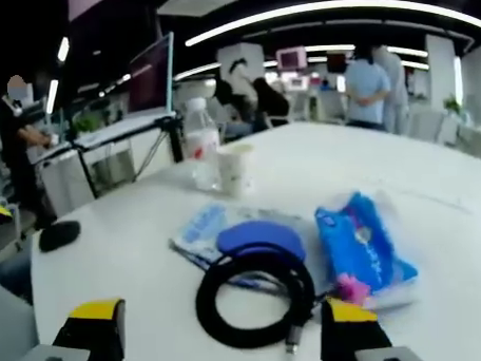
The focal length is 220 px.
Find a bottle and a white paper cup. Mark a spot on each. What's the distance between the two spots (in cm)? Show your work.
Bottle: pixel (200, 129), depth: about 39.4 cm
White paper cup: pixel (235, 157), depth: about 36.1 cm
Difference in the image plane: about 8.7 cm
Depth difference = 39.4 - 36.1 = 3.3 cm
Straight-line distance = sqrt(difference in the image plane^2 + depth difference^2) = sqrt(8.7^2 + 3.3^2) = 9.3 cm
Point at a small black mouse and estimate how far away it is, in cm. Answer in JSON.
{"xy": [59, 234], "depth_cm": 32.8}
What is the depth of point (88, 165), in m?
1.52
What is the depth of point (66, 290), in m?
0.23
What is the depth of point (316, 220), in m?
0.23
